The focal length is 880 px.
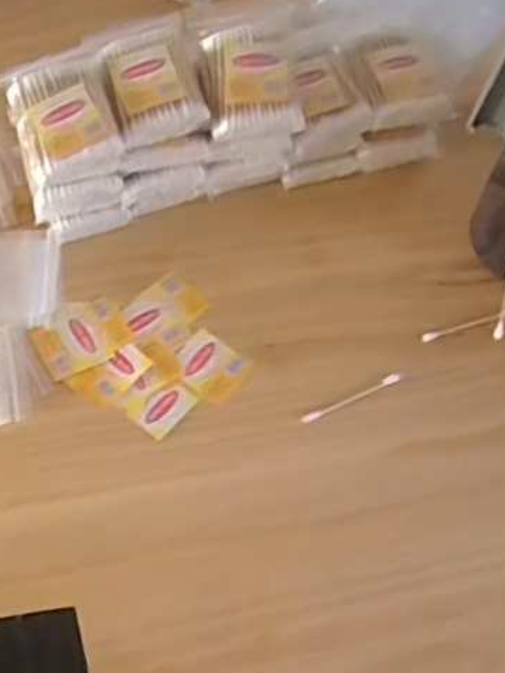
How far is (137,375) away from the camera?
21.77 inches

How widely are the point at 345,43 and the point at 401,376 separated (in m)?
0.239

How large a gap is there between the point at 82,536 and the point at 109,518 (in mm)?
19

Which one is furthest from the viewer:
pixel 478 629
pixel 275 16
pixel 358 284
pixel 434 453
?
pixel 275 16

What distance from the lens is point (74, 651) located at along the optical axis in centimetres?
47.4

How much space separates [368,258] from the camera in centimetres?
63.5

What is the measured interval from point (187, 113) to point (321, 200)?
0.139 m

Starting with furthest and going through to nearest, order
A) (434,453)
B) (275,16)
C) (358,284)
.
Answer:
(275,16) → (358,284) → (434,453)

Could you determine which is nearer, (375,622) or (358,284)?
(375,622)

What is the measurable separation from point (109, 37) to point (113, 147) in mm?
92

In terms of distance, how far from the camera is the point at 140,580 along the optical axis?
500 mm

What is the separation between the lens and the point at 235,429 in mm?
550

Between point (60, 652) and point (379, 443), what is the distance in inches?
9.13

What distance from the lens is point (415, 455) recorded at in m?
0.555

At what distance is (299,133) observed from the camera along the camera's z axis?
590mm

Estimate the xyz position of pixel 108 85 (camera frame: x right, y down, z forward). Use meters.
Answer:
(-0.091, -0.156, 0.560)

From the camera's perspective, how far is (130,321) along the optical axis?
57.6cm

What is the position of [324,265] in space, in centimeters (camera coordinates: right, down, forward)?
(4.9, -4.9, 62.8)

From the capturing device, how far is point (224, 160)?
588 millimetres

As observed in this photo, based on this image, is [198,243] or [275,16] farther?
[275,16]

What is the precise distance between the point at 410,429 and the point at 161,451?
0.158 m

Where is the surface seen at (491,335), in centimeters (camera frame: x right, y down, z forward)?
(15.7, 0.1, 60.5)

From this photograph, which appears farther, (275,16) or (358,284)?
(275,16)
